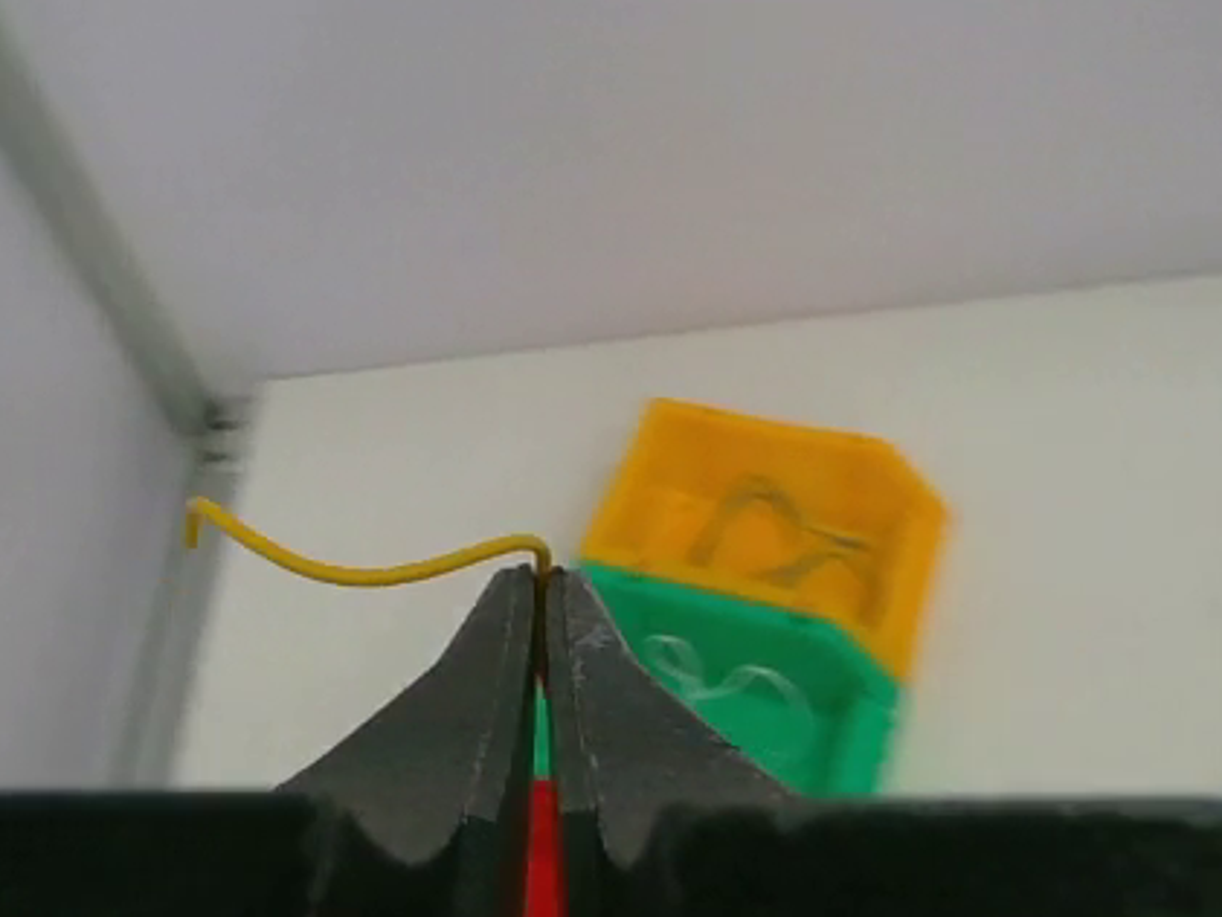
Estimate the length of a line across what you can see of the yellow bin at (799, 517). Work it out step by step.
Actual size ≈ 18.2 cm
Edges: (626, 460), (930, 575)
Size in the image = √((930 − 626)² + (575 − 460)²) = 325 px
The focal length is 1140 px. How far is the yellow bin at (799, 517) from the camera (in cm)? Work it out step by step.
Distance = focal length × actual size ÷ size in the image = 1140 × 18.2 ÷ 325 = 63.8 cm
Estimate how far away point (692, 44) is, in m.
0.641
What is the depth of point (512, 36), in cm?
63.5
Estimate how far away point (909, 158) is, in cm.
70.1
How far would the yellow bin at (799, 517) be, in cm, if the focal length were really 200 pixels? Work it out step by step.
Distance = focal length × actual size ÷ size in the image = 200 × 18.2 ÷ 325 = 11.2 cm
